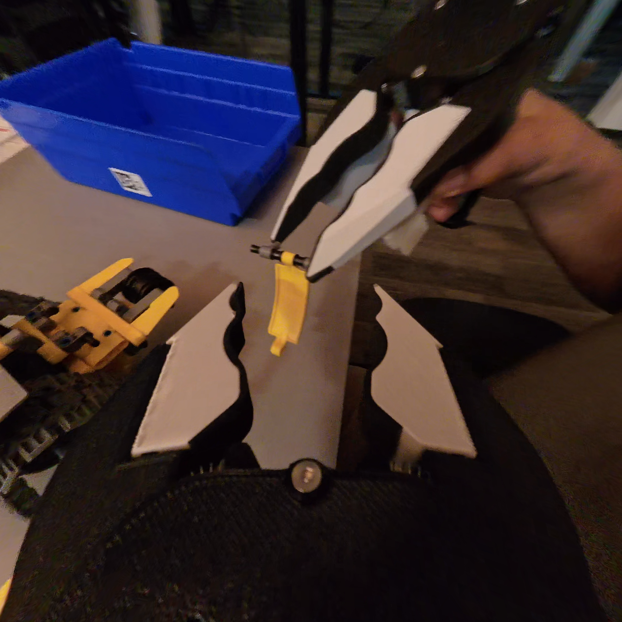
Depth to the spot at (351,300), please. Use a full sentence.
The spot at (351,300) lies at roughly 27.7 centimetres from the camera.
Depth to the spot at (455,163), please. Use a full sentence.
The spot at (455,163) lies at roughly 11.5 centimetres from the camera.
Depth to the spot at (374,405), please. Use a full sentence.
The spot at (374,405) lies at roughly 7.1 centimetres from the camera.
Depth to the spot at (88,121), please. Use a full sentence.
The spot at (88,121) lies at roughly 25.4 centimetres from the camera.
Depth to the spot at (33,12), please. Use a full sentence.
The spot at (33,12) lies at roughly 122.7 centimetres from the camera.
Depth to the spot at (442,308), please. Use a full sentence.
The spot at (442,308) lies at roughly 36.6 centimetres from the camera.
